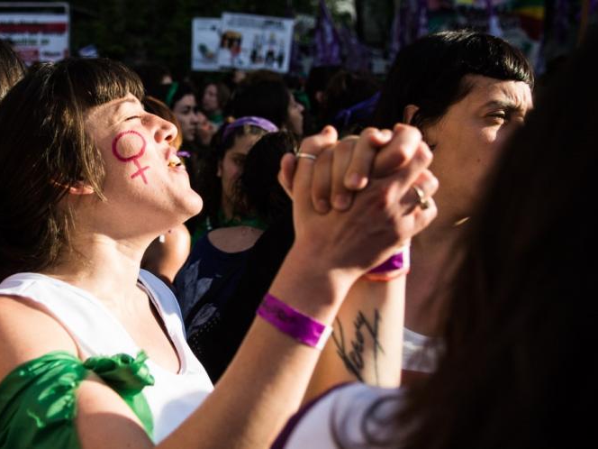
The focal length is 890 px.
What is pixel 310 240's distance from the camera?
4.32 feet

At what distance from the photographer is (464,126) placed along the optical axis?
2.53 metres

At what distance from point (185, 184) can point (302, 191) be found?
87 centimetres

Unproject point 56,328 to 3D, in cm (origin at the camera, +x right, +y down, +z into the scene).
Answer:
(-49, 21, 177)

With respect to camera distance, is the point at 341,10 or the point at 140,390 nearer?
the point at 140,390

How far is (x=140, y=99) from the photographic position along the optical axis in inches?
90.4

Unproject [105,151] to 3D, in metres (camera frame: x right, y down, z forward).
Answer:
(-0.45, -0.17, 2.09)

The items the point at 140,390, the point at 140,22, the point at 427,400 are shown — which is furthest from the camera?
the point at 140,22

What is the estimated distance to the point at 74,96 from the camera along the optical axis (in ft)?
6.80

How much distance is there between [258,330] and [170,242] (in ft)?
7.28

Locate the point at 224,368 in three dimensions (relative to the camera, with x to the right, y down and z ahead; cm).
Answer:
(-21, 40, 247)

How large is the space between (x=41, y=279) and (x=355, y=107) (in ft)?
10.0

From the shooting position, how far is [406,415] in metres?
0.99

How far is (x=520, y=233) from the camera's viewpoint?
0.88m

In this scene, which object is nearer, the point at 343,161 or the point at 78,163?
the point at 343,161

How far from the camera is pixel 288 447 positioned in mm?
1123

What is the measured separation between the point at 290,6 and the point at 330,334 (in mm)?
14622

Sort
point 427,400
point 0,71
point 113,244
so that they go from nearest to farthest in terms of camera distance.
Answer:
point 427,400, point 113,244, point 0,71

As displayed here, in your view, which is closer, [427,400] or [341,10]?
[427,400]

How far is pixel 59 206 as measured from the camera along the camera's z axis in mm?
2072

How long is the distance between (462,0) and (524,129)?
13.9 metres

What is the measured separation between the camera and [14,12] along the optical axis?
1134cm

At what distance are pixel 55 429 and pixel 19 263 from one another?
59 centimetres
